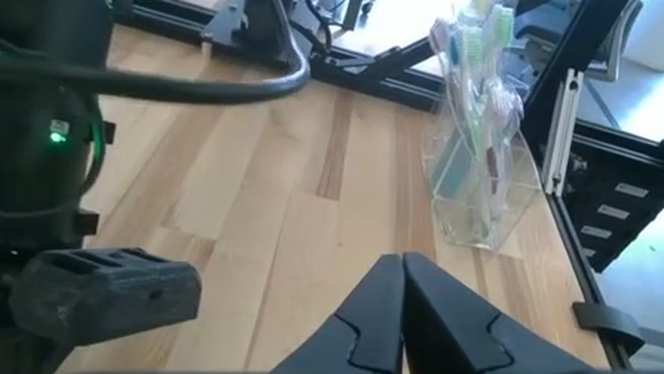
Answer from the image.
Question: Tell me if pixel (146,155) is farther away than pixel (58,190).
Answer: yes

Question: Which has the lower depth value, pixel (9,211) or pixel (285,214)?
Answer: pixel (9,211)

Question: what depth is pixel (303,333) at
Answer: 32.5cm

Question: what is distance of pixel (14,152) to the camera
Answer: 18.2cm

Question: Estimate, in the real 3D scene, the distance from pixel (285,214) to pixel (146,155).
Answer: 13.2cm

